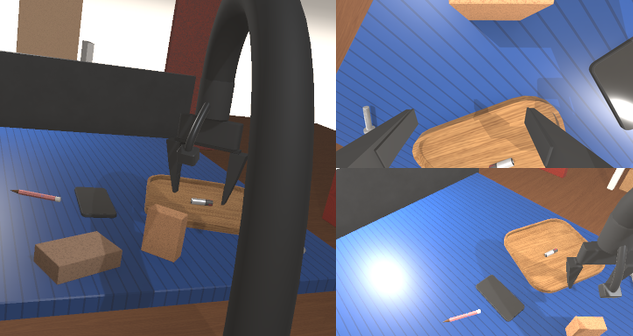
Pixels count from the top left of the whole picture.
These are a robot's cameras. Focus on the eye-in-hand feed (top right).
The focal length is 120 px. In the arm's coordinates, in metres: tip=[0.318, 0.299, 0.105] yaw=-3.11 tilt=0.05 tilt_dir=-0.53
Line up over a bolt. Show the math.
Bolt: pixel (367, 120)
Where the gripper would land: (478, 80)
Offset right in the picture ≈ -0.192 m
Offset up in the picture ≈ -0.070 m
Picture right, in the arm's axes = (cos(yaw), sin(yaw)) = (cos(-3.11), sin(-3.11)) = (-1.000, -0.032)
Picture up, in the arm's axes = (-sin(yaw), cos(yaw)) = (0.032, -1.000)
Move = offset right × picture right + offset up × picture up = -0.192 × (-1.000, -0.032) + (-0.070) × (0.032, -1.000) = (0.190, 0.076) m
New position = tip + move = (0.318, 0.299) + (0.190, 0.076) = (0.508, 0.375) m
Distance to move = √(0.190² + 0.076²) = 0.205 m
Lined up before moving (within 0.02 m)? 0.205 ≥ 0.02, so no
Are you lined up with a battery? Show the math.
Battery: pixel (503, 164)
Where the gripper would land: (478, 80)
Offset right in the picture ≈ 0.046 m
Offset up in the picture ≈ -0.170 m
Picture right, in the arm's axes = (cos(yaw), sin(yaw)) = (cos(-3.11), sin(-3.11)) = (-1.000, -0.032)
Picture up, in the arm's axes = (-sin(yaw), cos(yaw)) = (0.032, -1.000)
Move = offset right × picture right + offset up × picture up = 0.046 × (-1.000, -0.032) + (-0.170) × (0.032, -1.000) = (-0.051, 0.169) m
New position = tip + move = (0.318, 0.299) + (-0.051, 0.169) = (0.267, 0.468) m
Distance to move = √((-0.051)² + 0.169²) = 0.177 m
Lined up (within 0.02 m)? 0.177 ≥ 0.02, so no
